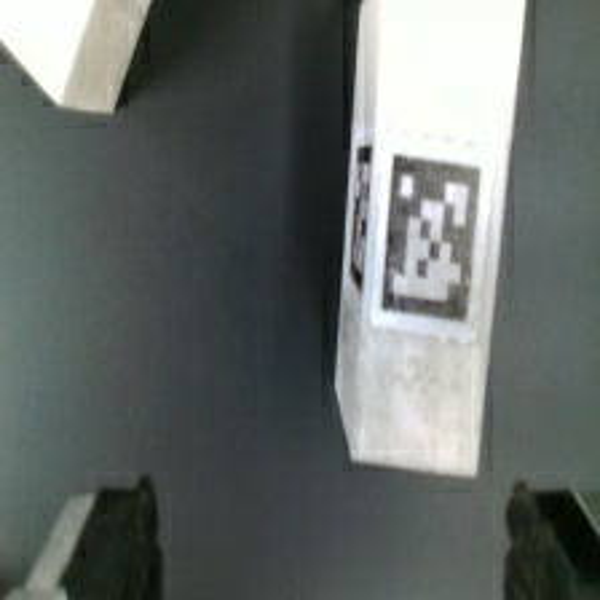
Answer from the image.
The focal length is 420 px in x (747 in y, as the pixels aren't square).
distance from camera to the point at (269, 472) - 12.8 cm
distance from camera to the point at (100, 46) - 9.5 cm
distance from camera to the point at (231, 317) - 12.3 cm
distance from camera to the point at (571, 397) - 13.2 cm
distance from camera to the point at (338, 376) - 11.9 cm
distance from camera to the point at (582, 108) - 12.2 cm
